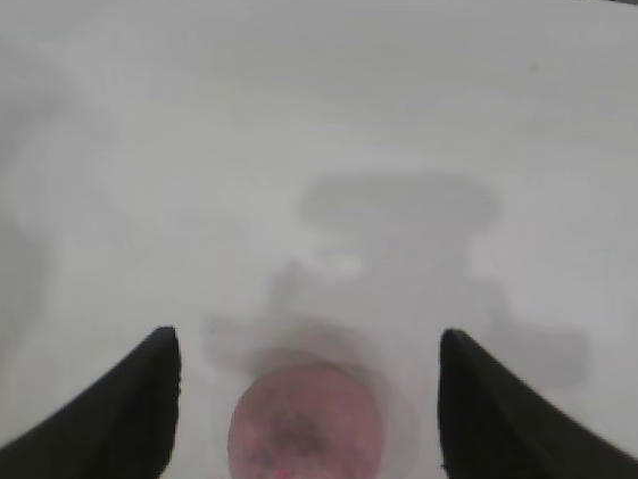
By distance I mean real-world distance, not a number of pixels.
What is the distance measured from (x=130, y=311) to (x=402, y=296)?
12.8 cm

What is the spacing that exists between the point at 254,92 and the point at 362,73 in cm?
5.2

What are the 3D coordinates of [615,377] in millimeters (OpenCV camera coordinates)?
(122, 56, 246)

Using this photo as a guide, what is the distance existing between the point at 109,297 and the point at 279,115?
11.9 cm

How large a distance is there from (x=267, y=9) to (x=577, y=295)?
193 millimetres

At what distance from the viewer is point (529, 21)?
0.262 metres

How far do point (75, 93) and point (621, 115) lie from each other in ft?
0.841

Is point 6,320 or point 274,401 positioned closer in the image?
point 274,401

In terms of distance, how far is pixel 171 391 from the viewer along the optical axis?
114mm

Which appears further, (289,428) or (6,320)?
(6,320)

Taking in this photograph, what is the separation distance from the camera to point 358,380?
26.0cm

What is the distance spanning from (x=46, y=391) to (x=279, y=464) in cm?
13.1

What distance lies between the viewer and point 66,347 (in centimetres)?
28.2

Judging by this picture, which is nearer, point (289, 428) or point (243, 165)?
point (289, 428)

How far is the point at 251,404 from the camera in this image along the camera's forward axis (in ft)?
0.778

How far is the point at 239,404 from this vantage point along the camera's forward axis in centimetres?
24.4

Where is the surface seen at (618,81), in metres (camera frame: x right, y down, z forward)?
(0.130, -0.069, 0.255)

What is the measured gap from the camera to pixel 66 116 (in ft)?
0.956

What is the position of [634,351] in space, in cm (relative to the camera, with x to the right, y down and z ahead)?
(12.9, 4.6, 24.5)

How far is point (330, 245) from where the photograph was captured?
10.50 inches

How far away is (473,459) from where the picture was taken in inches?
4.03
